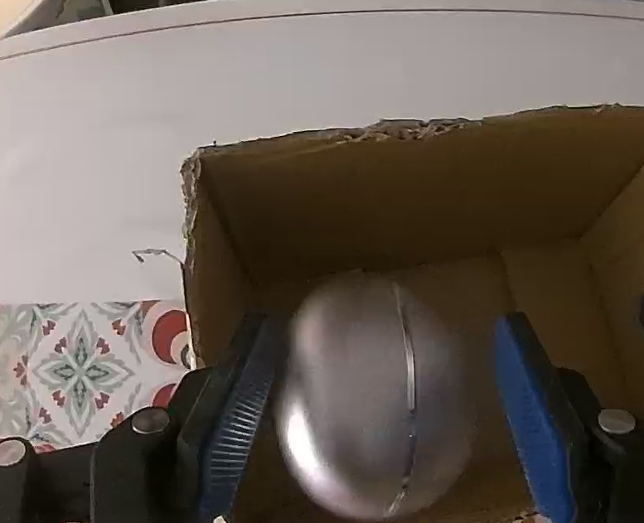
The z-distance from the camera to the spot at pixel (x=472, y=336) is 0.306 meters.
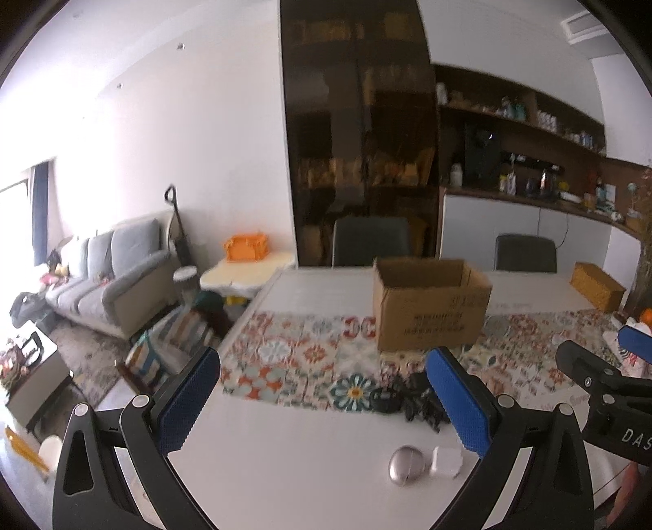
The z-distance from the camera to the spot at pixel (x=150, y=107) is 1.501 meters.
